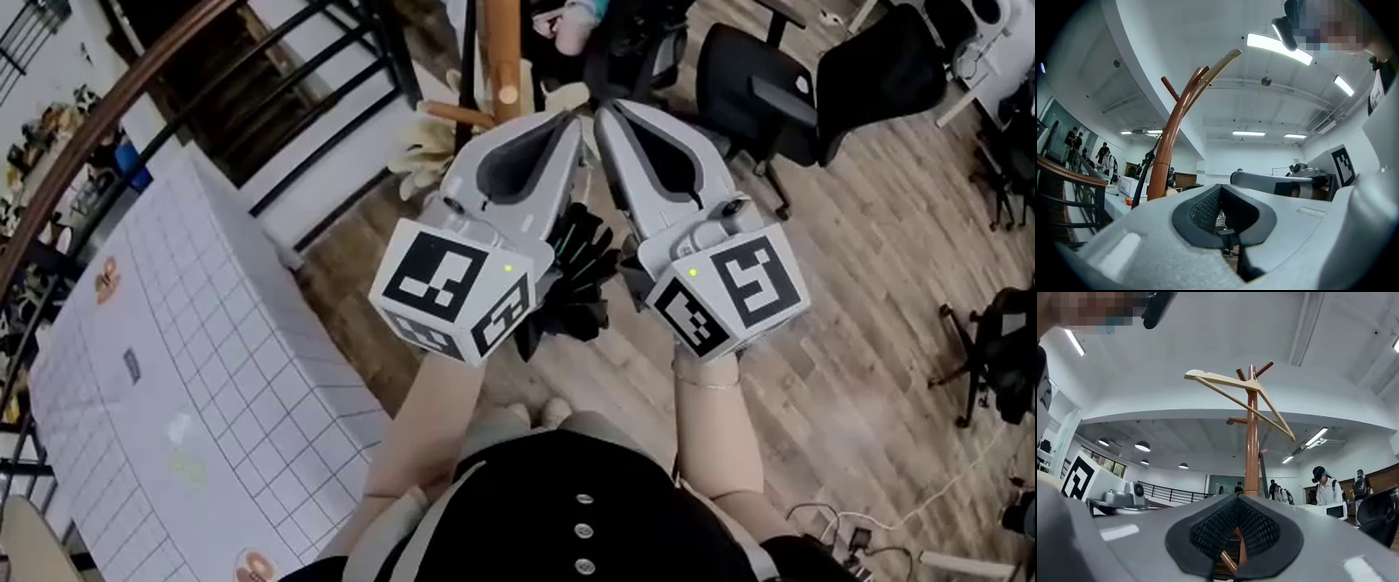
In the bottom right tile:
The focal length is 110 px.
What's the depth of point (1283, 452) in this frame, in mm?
Roughly 5424 mm from the viewpoint.
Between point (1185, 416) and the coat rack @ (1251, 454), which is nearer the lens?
Looks like the coat rack @ (1251, 454).
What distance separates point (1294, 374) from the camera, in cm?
Estimated at 152.1 cm.
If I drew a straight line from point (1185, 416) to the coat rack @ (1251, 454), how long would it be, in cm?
149.9 cm
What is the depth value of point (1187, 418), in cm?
Maybe 162.7 cm.
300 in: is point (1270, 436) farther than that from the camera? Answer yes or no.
no
